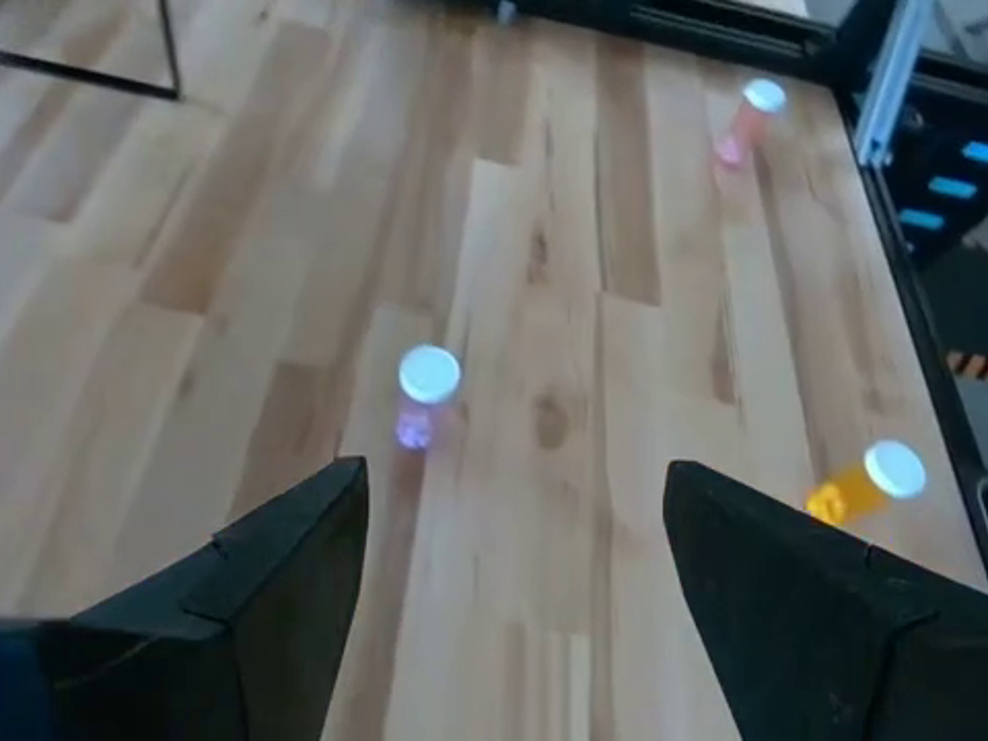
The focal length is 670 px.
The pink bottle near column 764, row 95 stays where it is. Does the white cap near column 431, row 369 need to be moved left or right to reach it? right
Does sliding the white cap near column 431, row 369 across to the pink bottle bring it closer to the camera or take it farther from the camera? farther
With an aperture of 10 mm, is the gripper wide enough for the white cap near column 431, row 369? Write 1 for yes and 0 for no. 0
